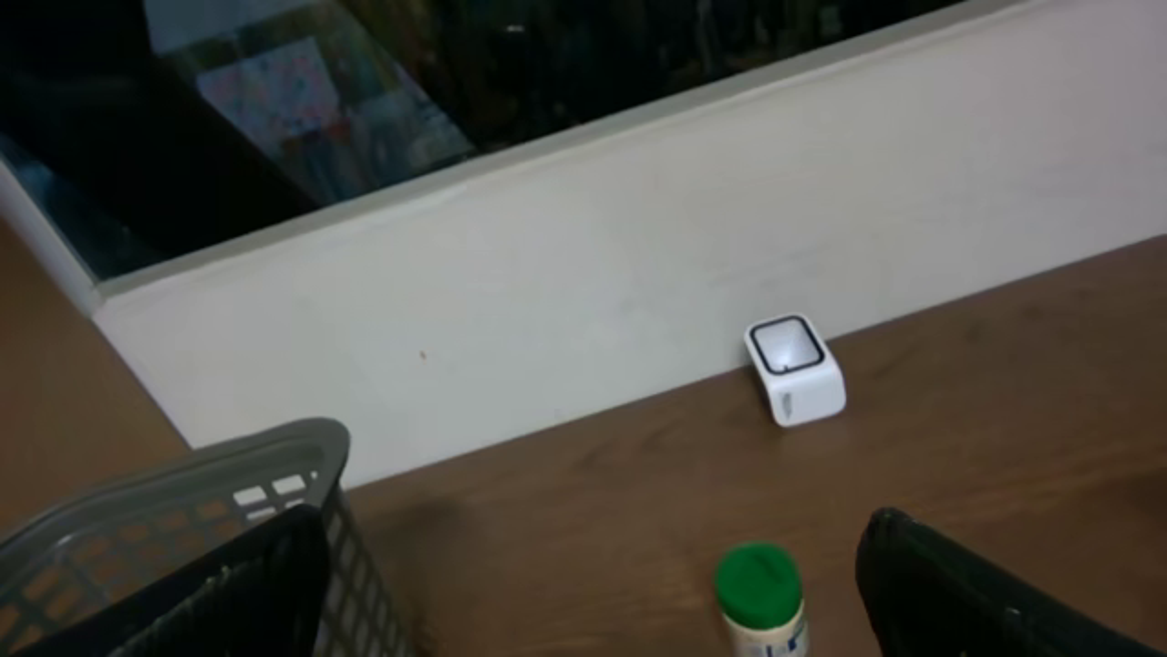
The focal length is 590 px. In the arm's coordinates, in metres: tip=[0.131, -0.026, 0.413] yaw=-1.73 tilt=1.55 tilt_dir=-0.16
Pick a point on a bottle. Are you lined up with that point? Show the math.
Bottle: at (755, 581)
Going straight down, the gripper lands: below the picture
Gap right in the picture ≈ 0.045 m
Gap up in the picture ≈ 0.245 m
Picture right, in the arm's axes = (cos(yaw), sin(yaw)) = (cos(-1.73), sin(-1.73)) = (-0.159, -0.987)
Picture up, in the arm's axes = (-sin(yaw), cos(yaw)) = (0.987, -0.159)
Move = gap right × picture right + gap up × picture up = 0.045 × (-0.159, -0.987) + 0.245 × (0.987, -0.159) = (0.235, -0.083) m
New position = tip + move = (0.131, -0.026) + (0.235, -0.083) = (0.366, -0.109) m
Length of the move = √(0.235² + (-0.083)²) = 0.249 m
Lined up (within 0.02 m)? 0.249 ≥ 0.02, so no
